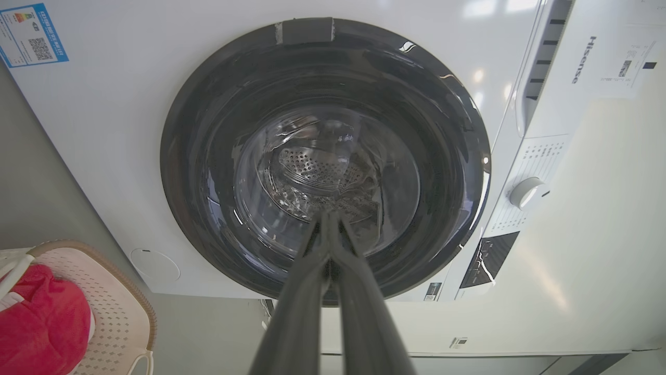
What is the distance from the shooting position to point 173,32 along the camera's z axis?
0.288 meters

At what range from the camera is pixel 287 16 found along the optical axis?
0.273 metres

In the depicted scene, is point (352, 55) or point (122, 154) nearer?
point (352, 55)

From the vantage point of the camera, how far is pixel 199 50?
0.296 metres

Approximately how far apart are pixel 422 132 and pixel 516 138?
0.139m

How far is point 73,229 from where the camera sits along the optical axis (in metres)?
0.426

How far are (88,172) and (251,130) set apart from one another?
0.984 feet

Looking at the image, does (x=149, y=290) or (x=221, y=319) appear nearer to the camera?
(x=149, y=290)

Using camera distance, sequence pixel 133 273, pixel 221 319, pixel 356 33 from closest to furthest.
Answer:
pixel 356 33
pixel 133 273
pixel 221 319

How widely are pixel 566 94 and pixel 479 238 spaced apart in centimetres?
25.5

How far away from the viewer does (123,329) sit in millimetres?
422

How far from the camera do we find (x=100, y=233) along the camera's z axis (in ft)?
1.549

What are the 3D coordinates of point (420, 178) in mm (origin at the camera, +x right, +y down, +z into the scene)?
(129, -3, 365)

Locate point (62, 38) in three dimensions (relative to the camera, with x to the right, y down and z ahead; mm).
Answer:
(-336, -178, 294)

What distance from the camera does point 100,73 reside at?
316 mm

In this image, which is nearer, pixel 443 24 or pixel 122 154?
pixel 443 24

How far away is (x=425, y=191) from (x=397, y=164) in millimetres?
57

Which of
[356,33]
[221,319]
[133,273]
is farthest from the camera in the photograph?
[221,319]

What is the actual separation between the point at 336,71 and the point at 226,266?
14.86 inches

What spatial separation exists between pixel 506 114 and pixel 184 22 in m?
0.407

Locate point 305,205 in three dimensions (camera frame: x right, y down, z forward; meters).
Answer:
(-0.048, 0.047, 0.468)

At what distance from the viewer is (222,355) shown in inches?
37.04

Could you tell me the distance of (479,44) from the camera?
0.920 ft
